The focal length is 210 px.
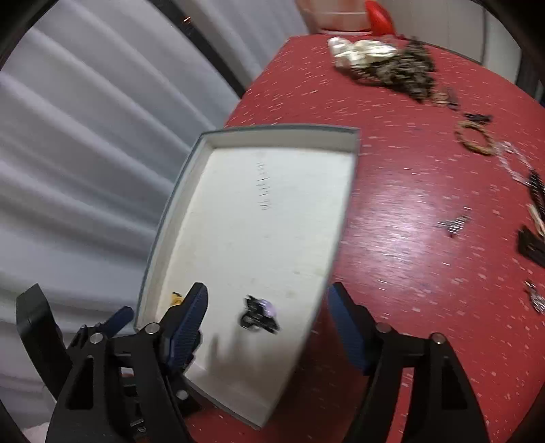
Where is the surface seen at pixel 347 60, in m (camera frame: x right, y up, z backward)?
(0.112, 0.238, -0.200)

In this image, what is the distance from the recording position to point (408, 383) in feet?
0.375

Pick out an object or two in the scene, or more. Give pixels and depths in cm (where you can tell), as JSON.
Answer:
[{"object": "beaded bracelet", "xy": [475, 136]}, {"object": "yellow bracelet", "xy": [176, 298]}, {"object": "red table", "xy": [426, 256], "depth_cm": 14.1}, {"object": "tray", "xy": [273, 222], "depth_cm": 20.9}]

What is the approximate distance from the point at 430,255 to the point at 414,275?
2.4 cm

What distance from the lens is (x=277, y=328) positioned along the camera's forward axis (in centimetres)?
17.8

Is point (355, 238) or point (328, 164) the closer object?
point (355, 238)

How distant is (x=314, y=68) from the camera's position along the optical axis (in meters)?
0.259

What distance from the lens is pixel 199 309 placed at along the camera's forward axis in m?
0.097

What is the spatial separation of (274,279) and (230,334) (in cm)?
7.4

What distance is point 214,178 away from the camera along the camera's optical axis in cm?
26.5

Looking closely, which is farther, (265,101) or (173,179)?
(173,179)

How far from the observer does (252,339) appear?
185mm

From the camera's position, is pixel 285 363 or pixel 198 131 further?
pixel 198 131

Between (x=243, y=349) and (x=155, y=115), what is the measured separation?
44.2 cm

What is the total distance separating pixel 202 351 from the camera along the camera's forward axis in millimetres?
203

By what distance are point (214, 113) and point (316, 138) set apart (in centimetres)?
37.8

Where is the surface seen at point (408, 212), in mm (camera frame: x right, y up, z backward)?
(128, 19, -158)

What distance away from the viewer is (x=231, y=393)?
174 mm
